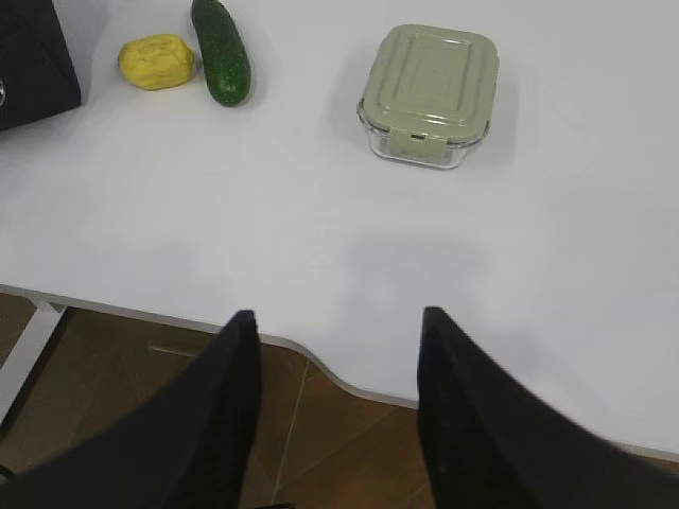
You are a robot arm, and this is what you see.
Question: Along the viewing direction, how far away is the smooth dark cucumber @ column 221, row 50? Round it.
Answer: 49 cm

Question: For my lab report, what is the width of the lunch box @ column 429, row 94? Round it.
Answer: 10 cm

